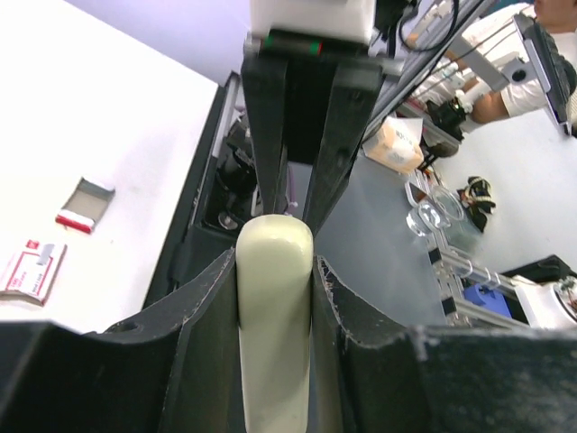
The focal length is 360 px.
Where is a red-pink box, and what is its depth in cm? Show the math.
Location: (32, 269)
Opposite edges: (20, 298), (42, 242)
Span in the image = sqrt((42 - 20)**2 + (298 - 242)**2) = 60 px
Actual span ~ 5.9 cm
Distance = focal length * actual span / span in the image = 360 * 5.9 / 60 = 35.4 cm
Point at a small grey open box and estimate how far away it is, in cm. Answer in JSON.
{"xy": [86, 203], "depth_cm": 42.0}
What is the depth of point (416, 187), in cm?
87.4
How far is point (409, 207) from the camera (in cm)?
84.1
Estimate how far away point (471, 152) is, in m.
2.668
